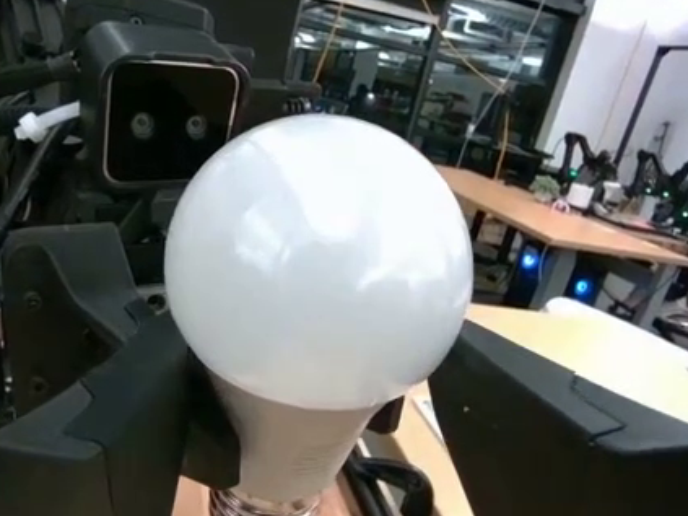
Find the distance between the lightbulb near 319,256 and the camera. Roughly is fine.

3 in or so.

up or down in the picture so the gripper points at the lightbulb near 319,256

Shift up, then it points at the lightbulb near 319,256.

